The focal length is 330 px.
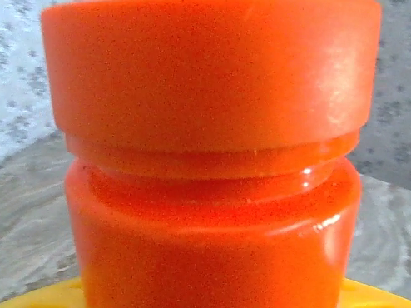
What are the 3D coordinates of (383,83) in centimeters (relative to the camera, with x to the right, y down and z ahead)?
(31.2, -12.3, 57.3)

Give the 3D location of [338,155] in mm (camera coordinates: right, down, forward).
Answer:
(21, 0, 51)

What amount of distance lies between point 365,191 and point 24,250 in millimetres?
521

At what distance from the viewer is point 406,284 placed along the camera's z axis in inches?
15.91

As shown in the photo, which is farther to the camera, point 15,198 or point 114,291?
point 15,198

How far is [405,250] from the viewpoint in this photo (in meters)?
0.45

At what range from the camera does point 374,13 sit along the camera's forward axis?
1.81 inches

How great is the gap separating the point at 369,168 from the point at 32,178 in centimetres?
61.6

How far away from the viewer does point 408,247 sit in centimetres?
45.6

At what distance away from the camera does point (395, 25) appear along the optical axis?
52.8cm

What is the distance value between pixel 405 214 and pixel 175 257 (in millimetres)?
576

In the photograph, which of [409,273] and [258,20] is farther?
[409,273]

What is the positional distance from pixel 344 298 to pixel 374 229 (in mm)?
473

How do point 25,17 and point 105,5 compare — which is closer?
point 105,5

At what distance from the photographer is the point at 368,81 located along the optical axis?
0.164ft

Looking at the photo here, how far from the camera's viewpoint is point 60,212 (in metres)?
0.45

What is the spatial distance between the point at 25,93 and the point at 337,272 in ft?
1.92

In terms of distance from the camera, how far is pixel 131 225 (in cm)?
4.6

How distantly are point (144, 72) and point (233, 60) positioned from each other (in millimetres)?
11

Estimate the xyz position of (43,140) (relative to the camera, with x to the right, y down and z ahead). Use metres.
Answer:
(-0.289, -0.024, 0.581)

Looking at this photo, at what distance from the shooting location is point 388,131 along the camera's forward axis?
23.84 inches

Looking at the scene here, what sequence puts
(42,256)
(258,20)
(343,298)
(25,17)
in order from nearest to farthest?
(258,20), (343,298), (42,256), (25,17)

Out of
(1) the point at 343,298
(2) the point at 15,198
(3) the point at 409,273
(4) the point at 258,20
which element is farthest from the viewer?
(2) the point at 15,198
